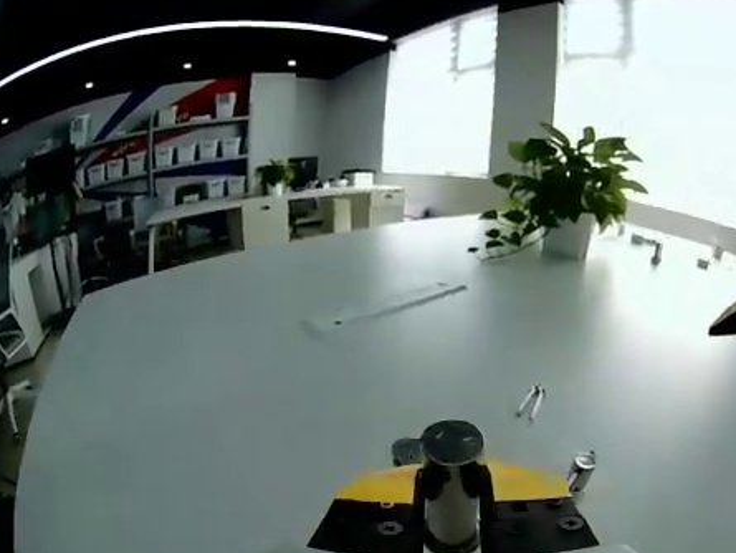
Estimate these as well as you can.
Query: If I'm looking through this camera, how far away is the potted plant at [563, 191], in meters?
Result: About 0.746 meters
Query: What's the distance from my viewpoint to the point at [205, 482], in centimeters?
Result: About 22.5 centimeters
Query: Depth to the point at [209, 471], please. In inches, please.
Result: About 9.3 inches
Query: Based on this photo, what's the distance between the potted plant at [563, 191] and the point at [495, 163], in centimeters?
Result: About 232.6 centimeters
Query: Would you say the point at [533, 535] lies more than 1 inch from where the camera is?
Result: Yes
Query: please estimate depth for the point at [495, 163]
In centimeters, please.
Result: About 284.1 centimeters
